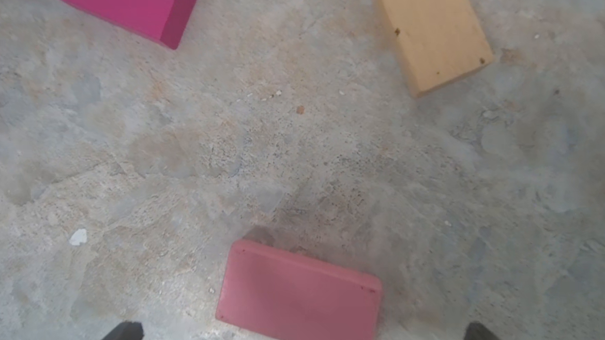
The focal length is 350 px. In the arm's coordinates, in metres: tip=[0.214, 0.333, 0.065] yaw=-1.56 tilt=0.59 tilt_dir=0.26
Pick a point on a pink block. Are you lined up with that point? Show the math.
Pink block: pixel (308, 302)
Spot straight below the gripper: (316, 292)
Error right in the picture ≈ -0.003 m
Error up in the picture ≈ -0.003 m
Picture right, in the arm's axes = (cos(yaw), sin(yaw)) = (cos(-1.56), sin(-1.56)) = (0.011, -1.000)
Picture up, in the arm's axes = (-sin(yaw), cos(yaw)) = (1.000, 0.011)
Move = error right · picture right + error up · picture up = -0.003 · (0.011, -1.000) + (-0.003) · (1.000, 0.011) = (-0.003, 0.003) m
Target = tip + move = (0.214, 0.333) + (-0.003, 0.003) = (0.211, 0.336) m
Distance to move = √((-0.003)² + 0.003²) = 0.004 m
Lined up (within 0.02 m)? 0.004 < 0.02, so yes
